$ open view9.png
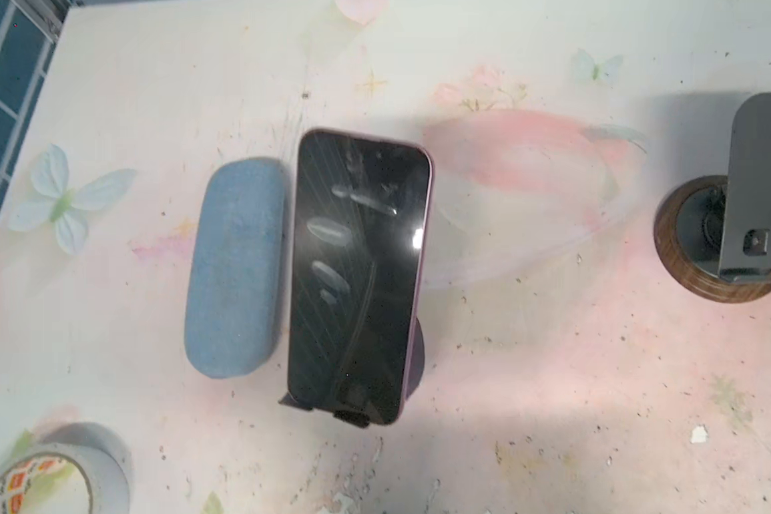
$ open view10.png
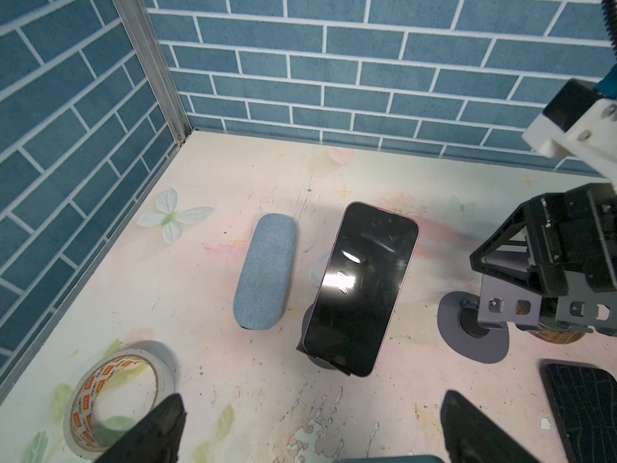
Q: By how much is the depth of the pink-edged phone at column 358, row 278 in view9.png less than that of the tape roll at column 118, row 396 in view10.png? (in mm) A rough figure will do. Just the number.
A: 42
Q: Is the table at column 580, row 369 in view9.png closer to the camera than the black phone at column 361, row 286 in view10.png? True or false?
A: False
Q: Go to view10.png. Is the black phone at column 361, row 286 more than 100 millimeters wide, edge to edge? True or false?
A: False
